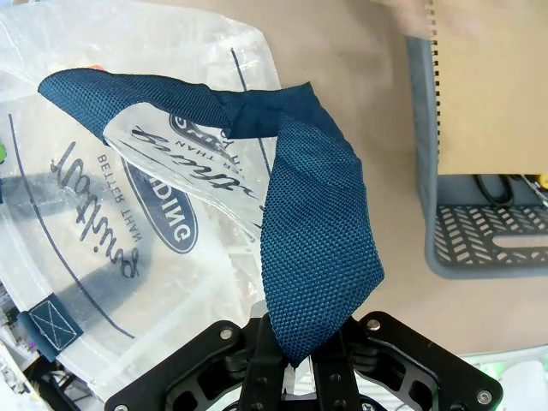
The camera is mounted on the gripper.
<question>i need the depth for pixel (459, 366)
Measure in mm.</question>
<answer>75 mm, roughly.</answer>
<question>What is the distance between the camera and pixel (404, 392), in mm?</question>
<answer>Roughly 88 mm.</answer>
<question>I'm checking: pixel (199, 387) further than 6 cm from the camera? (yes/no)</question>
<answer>yes</answer>
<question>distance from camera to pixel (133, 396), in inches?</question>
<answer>I'd estimate 2.8 in.</answer>
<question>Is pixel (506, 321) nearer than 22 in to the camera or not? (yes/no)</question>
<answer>yes</answer>
